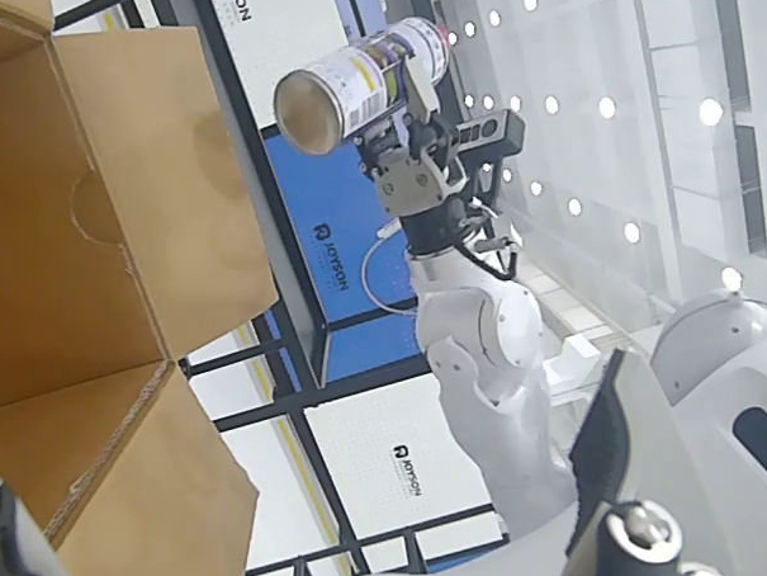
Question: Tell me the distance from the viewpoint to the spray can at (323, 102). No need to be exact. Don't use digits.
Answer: four hundred forty millimetres

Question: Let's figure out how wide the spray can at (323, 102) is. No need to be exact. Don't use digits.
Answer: fifty-seven millimetres

